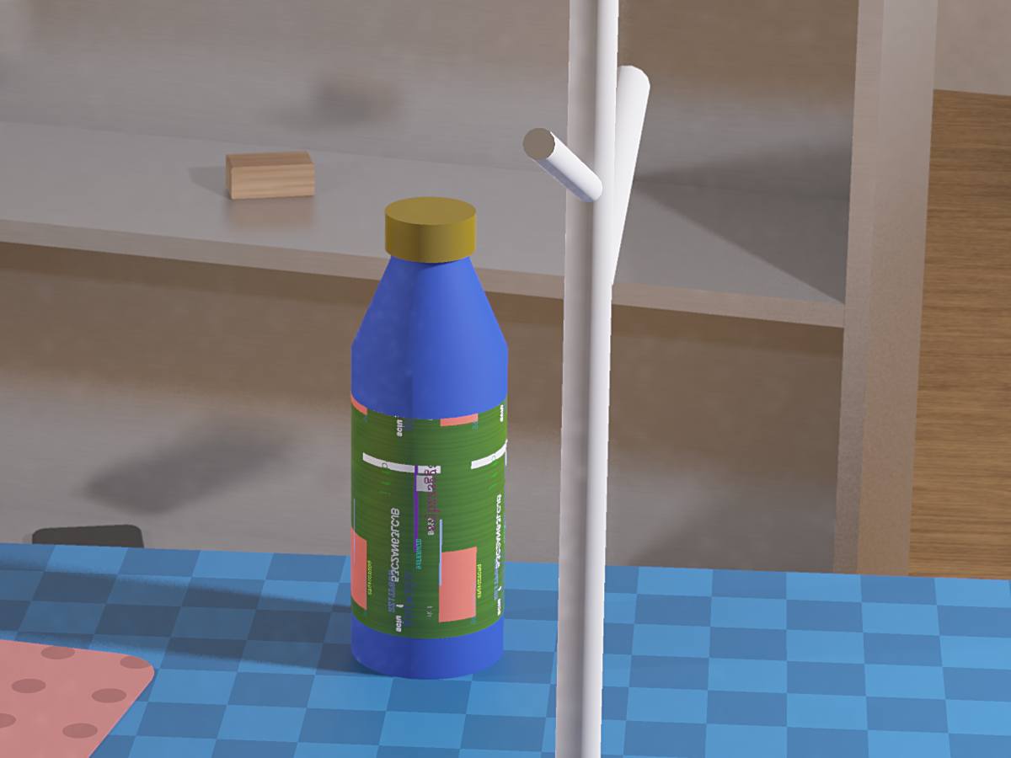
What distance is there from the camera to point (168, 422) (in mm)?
2579

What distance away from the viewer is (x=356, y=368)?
133.4 cm

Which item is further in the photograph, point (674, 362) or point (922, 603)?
point (674, 362)

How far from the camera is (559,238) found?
2334 mm

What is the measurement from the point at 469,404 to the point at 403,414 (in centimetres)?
2.2

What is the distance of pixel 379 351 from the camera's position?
52.12 inches

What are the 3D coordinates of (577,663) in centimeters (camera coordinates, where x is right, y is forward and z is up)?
(1.9, 108.3, -7.6)

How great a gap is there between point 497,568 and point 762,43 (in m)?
1.075

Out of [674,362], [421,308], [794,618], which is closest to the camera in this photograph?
[421,308]

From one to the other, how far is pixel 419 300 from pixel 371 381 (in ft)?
0.106

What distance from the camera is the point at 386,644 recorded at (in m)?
1.355

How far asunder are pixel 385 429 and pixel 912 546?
202.4 centimetres

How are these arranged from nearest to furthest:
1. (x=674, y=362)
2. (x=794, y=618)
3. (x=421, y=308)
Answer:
(x=421, y=308) < (x=794, y=618) < (x=674, y=362)

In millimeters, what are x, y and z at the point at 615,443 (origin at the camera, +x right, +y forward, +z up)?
(68, 2501, -40)

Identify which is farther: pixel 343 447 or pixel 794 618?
pixel 343 447

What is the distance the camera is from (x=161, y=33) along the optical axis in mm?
2491

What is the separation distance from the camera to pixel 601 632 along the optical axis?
3.555ft

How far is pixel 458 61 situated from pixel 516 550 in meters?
0.318

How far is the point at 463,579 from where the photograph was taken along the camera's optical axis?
1.346 metres

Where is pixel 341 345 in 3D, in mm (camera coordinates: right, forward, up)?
(-103, 2529, 21)

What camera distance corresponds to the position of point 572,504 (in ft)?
3.504

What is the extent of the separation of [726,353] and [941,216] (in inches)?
67.47

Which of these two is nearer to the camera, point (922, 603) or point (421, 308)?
point (421, 308)
